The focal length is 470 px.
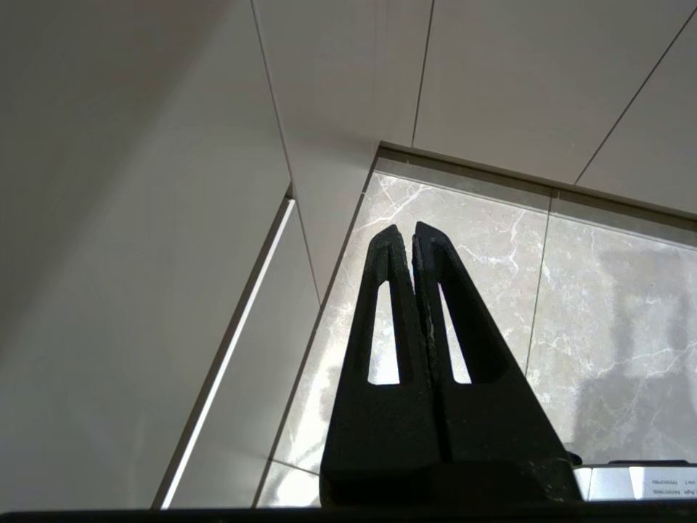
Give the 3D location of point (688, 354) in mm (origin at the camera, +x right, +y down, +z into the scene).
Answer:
(636, 173, 851)

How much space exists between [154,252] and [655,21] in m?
0.659

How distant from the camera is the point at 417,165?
103.6 centimetres

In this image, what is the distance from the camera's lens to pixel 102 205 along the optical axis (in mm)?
220

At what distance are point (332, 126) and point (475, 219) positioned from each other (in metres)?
0.511

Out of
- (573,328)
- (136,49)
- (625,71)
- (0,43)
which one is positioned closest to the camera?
(0,43)

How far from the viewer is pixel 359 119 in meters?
0.678

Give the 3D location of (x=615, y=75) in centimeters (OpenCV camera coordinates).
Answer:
(38.3, -26.8, 66.3)

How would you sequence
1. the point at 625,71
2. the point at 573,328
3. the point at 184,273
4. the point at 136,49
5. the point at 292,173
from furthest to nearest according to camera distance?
the point at 573,328
the point at 625,71
the point at 292,173
the point at 184,273
the point at 136,49

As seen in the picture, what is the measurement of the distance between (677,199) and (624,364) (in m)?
0.321

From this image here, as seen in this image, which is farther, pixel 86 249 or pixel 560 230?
pixel 560 230

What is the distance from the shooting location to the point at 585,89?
0.700m

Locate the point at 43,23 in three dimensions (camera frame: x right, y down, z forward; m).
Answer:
(-0.107, -0.083, 0.168)

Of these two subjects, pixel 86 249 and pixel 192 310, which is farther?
pixel 192 310

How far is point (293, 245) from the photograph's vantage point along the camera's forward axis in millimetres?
543

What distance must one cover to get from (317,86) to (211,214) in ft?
0.676

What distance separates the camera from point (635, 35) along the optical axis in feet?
1.987

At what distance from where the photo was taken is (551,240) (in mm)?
952

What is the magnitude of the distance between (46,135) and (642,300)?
0.998m

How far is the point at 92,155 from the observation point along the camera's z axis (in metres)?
0.206

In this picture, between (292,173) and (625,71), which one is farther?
(625,71)

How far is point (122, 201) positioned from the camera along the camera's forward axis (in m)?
0.232

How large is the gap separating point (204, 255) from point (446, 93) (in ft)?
1.944
